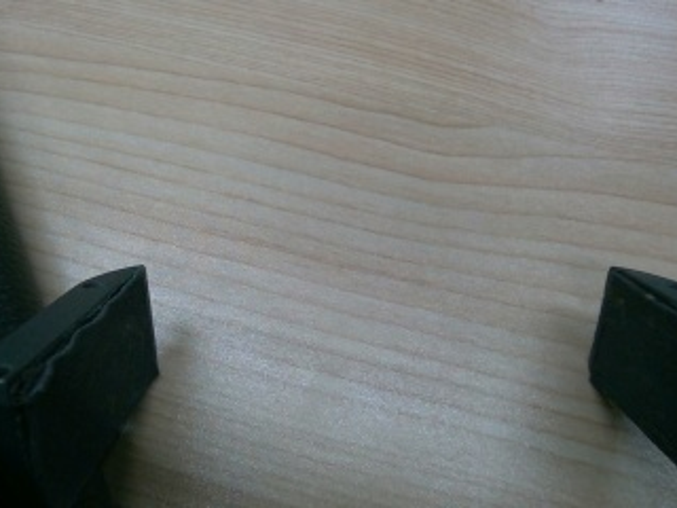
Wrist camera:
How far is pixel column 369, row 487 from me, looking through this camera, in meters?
0.085
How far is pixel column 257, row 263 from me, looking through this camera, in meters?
0.106
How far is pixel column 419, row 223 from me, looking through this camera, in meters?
0.111
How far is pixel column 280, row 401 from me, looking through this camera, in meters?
0.092
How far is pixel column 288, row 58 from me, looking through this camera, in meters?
0.137
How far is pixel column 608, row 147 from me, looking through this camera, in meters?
0.122
